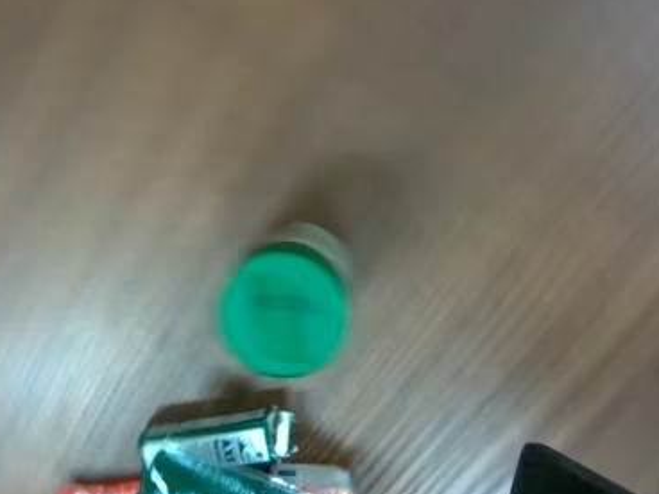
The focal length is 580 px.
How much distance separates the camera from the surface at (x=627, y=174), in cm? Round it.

Somewhere near 34 cm.

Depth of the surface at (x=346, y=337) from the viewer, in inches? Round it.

Its depth is about 15 in.

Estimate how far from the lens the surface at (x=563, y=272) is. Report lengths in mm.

Roughly 356 mm from the viewpoint.

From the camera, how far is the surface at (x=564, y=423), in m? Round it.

Estimated at 0.38 m.

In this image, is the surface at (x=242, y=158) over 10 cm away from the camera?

Yes.

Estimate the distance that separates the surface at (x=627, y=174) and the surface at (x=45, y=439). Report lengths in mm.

Straight line: 416 mm.

